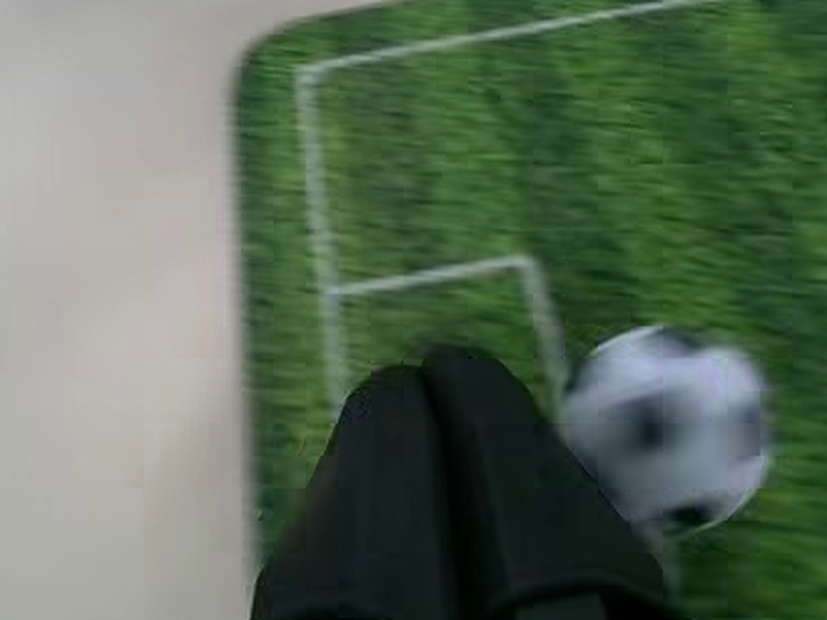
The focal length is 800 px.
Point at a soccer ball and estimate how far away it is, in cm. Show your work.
Pixel: (661, 412)
Edge pixels: (612, 339), (737, 507)
Span in the image = √((737 - 612)² + (507 - 339)²) = 209 px
True span ≈ 2.2 cm
Distance from the camera = focal length × true span / span in the image = 800 × 2.2 / 209 = 8.4 cm
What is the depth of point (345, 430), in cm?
7.6
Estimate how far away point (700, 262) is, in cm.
11.5
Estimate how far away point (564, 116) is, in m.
0.13
